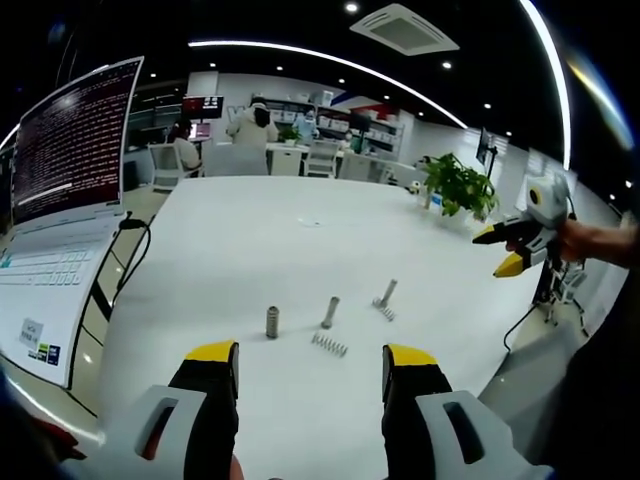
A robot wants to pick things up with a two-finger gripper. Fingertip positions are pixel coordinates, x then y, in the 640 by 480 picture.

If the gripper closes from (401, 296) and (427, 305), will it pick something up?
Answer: No

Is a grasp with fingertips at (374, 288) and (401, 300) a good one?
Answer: Yes

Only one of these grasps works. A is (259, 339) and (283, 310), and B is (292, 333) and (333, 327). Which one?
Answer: A

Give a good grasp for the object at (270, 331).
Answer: [[265, 317], [279, 332]]

